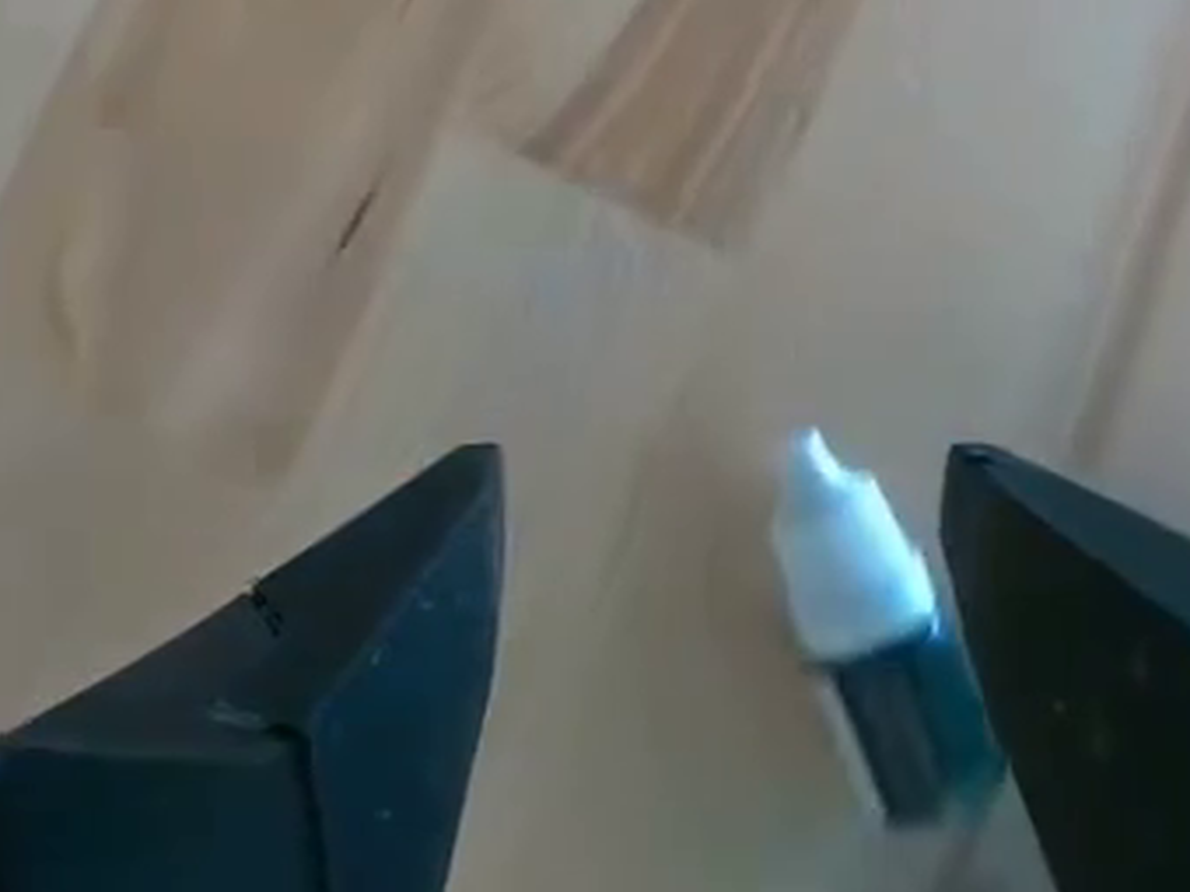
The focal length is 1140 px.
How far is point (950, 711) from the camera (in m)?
0.13
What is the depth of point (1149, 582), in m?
0.07
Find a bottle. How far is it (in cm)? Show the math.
Pixel: (901, 690)
Edges: (796, 434), (948, 814)
Size in pixels = √((948 − 796)² + (814 − 434)²) = 409 px
True size ≈ 4.7 cm
Depth = focal length × true size ÷ size in pixels = 1140 × 4.7 ÷ 409 = 13.1 cm
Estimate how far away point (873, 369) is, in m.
0.15
